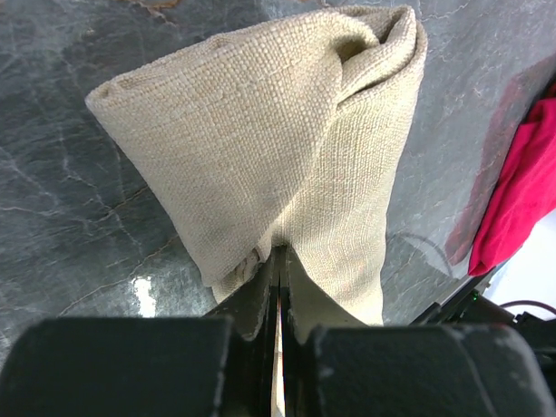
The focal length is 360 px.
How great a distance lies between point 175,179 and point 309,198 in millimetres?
47

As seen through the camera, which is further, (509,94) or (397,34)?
(509,94)

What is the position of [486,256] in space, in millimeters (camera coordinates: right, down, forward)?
(239, 56, 400)

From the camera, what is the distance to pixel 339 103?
0.102 metres

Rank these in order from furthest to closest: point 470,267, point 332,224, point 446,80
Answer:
point 470,267
point 446,80
point 332,224

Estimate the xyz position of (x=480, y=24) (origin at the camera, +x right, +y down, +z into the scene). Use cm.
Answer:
(11.2, -10.2, 19.3)

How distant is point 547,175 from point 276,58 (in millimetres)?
414

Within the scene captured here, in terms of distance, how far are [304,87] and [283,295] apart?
0.182 feet

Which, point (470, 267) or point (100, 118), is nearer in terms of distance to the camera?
point (100, 118)

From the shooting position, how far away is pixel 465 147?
0.261 meters

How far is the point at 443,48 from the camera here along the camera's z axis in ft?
0.589

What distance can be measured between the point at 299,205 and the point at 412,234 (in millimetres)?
170

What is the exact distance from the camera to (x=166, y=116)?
0.088 m

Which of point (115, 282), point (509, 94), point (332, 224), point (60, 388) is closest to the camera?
point (60, 388)

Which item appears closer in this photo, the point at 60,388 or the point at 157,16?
the point at 60,388

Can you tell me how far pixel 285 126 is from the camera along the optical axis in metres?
0.098

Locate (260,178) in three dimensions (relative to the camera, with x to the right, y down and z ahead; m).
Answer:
(-0.005, -0.009, 0.106)

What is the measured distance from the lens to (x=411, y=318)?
1.245ft

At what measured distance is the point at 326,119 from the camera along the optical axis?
0.323 ft

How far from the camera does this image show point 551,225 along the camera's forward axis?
637 millimetres

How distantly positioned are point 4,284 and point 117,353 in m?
0.083

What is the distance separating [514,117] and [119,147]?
0.334 m

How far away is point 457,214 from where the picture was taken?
1.056 ft
